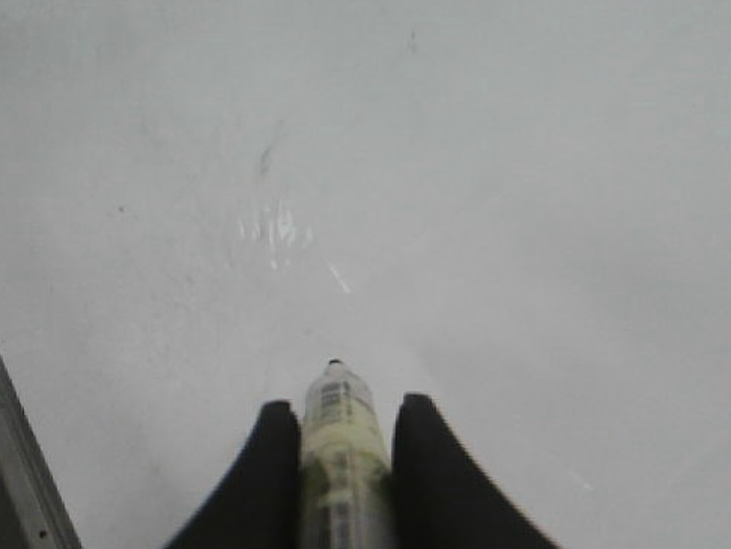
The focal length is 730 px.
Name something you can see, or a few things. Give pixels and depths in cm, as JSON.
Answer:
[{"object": "marker", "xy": [339, 430], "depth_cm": 10.6}]

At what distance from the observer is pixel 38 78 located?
368mm

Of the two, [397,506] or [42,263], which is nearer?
[397,506]

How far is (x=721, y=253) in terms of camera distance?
0.212 m

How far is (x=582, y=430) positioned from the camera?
0.705 feet

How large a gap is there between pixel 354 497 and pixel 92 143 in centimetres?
28.9

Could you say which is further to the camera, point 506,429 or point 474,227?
point 474,227

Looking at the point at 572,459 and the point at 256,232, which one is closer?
the point at 572,459

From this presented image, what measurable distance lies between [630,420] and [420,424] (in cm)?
12.8

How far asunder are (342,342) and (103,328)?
11.1 cm

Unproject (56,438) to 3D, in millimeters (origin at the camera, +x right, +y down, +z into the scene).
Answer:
(-124, 66, 296)

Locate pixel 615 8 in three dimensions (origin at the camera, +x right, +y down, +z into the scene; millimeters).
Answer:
(83, -88, 245)

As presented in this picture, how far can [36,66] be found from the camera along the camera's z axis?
1.219ft

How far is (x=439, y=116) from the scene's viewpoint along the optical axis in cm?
26.3

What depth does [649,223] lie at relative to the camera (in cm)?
22.2

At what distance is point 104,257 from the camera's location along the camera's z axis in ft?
1.031

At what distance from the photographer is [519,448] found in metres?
0.221

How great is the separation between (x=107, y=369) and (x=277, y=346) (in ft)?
0.258
